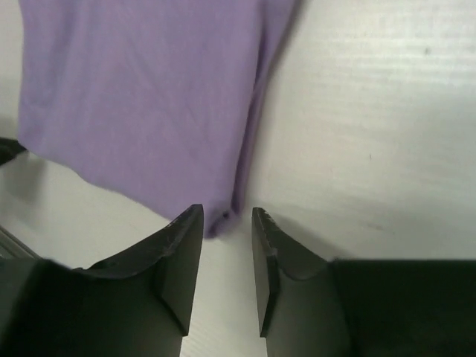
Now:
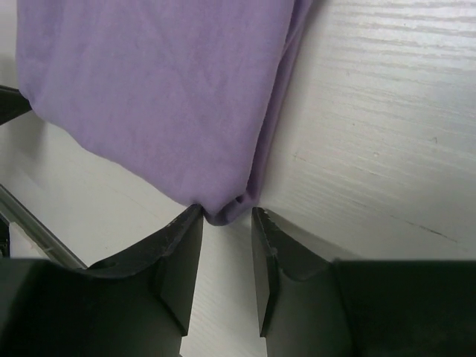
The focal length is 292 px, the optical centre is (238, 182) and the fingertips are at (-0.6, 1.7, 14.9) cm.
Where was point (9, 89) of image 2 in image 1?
[6, 139]
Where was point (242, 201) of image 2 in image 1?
[228, 217]
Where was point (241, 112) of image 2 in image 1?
[223, 145]
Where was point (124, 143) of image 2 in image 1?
[124, 174]
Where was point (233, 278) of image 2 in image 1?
[228, 284]
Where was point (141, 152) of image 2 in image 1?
[139, 181]
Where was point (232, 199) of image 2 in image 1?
[219, 215]
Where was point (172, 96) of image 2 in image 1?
[165, 134]
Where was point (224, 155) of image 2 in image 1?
[210, 179]
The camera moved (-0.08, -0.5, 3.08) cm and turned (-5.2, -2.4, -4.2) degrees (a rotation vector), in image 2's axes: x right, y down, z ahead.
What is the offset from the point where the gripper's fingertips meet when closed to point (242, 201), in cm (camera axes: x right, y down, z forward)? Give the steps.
In image 1: (228, 217)
Lens distortion: small
With the camera's turn undone = (228, 217) rotated by (5.2, 2.4, 4.2) degrees = (239, 190)
Disparity in y = 190 - 201 = -11 px
Pixels from centre = 190 - 182 = 8 px
Depth = (focal length * move down - pixels from centre * move ahead) / disparity = (292 * (-0.5) - 8 * 3.08) / (-11) = (-146 - 24.64) / (-11) = -170.64 / (-11) = 15.5 cm
Right of the camera = (x - centre x) * depth / focal length = (242 - 238) * 15.5 / 292 = 0.2 cm
Down from the camera = (y - centre y) * depth / focal length = (201 - 182) * 15.5 / 292 = 1.0 cm
Offset = (right, down, depth) - fingertips = (0.2, 1.0, 15.5) - (-0.6, 1.7, 14.9) = (0.8, -0.7, 0.6) cm
Is that point where the fingertips would close? maybe
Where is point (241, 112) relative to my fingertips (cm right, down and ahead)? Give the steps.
In image 1: (223, 145)
Lens distortion: small
With the camera's turn undone = (223, 145) rotated by (5.2, 2.4, 4.2) degrees = (239, 117)
Disparity in y = 117 - 112 = 5 px, too small to triangulate
Depth by eye: about 13.8 cm
Right of the camera = (x - centre x) * depth / focal length = (241 - 238) * 13.8 / 292 = 0.1 cm
Down from the camera = (y - centre y) * depth / focal length = (112 - 182) * 13.8 / 292 = -3.3 cm
Offset = (right, down, depth) - fingertips = (0.1, -3.3, 13.8) - (-0.6, 1.7, 14.9) = (0.7, -5.0, -1.1) cm
Is that point where the fingertips would close? no
